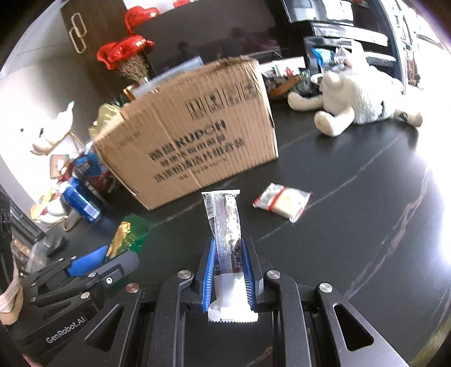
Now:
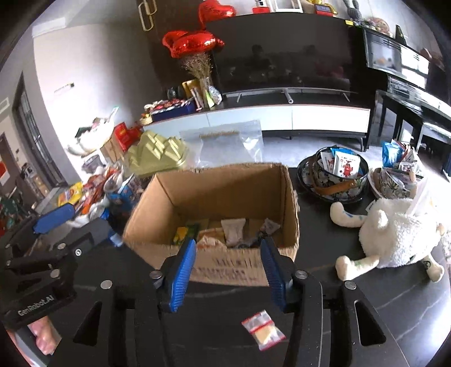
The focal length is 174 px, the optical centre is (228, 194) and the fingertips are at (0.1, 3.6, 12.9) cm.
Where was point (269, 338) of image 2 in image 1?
[295, 203]
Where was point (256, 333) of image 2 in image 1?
[276, 205]
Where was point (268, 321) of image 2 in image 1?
[281, 188]
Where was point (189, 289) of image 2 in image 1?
[177, 209]
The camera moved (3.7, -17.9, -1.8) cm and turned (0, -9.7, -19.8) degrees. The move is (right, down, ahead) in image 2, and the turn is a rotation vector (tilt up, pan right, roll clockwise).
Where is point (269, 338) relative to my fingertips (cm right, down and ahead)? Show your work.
In image 1: (295, 203)
Lens distortion: too large to triangulate
Depth ≈ 19.3 cm
Right of the camera ≈ 6.3 cm
Down from the camera ≈ 22.0 cm
Offset = (right, down, depth) - fingertips = (6.3, 22.0, 19.3) - (0.1, 3.6, 12.9) = (6.2, 18.4, 6.4) cm
Between the fingers? no
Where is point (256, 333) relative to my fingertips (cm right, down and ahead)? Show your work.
In image 1: (276, 205)
Lens distortion: too large to triangulate
Depth ≈ 20.4 cm
Right of the camera ≈ 4.4 cm
Down from the camera ≈ 21.7 cm
Offset = (right, down, depth) - fingertips = (4.4, 21.7, 20.4) - (0.1, 3.6, 12.9) = (4.3, 18.1, 7.5) cm
Between the fingers? no
